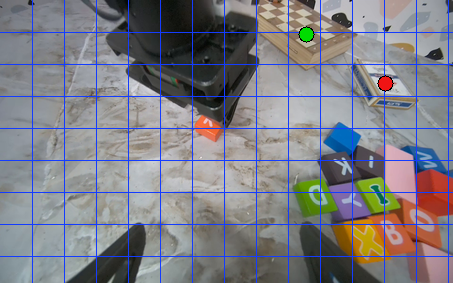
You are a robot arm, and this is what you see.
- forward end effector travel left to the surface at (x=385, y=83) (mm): 194
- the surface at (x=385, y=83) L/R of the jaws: right
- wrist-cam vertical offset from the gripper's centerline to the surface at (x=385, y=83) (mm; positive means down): -52
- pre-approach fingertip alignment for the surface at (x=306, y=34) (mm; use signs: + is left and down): -146, -119
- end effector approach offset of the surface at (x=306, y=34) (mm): 273
